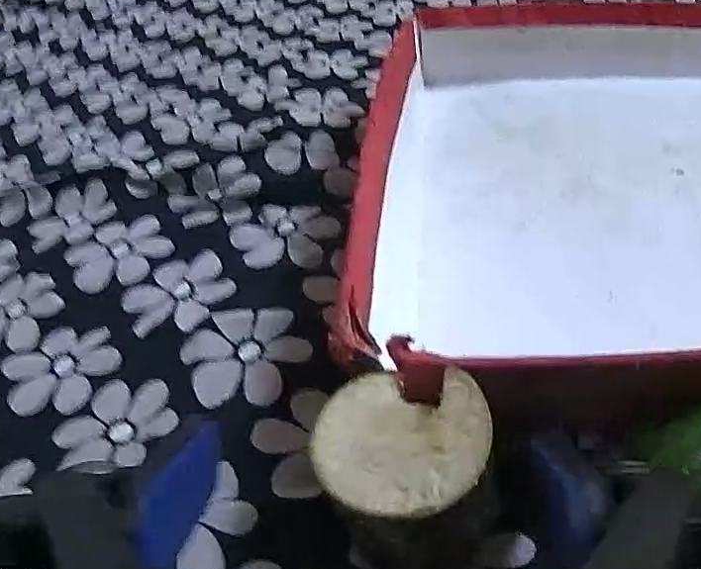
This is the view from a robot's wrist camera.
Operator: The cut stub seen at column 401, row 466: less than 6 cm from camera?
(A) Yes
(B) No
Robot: (B)
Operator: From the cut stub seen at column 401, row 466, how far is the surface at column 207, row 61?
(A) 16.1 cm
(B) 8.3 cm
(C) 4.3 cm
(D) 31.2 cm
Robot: (D)
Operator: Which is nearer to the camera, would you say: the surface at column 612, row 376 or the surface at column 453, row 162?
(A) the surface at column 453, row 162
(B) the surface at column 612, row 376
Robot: (B)
